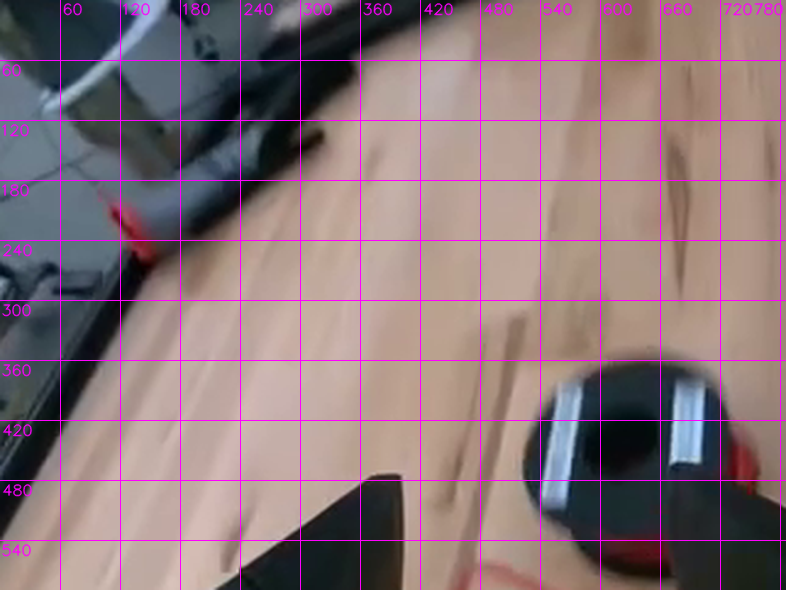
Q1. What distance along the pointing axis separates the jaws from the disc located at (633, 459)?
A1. 12.5cm

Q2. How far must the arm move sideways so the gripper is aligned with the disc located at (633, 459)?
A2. 4.3cm right

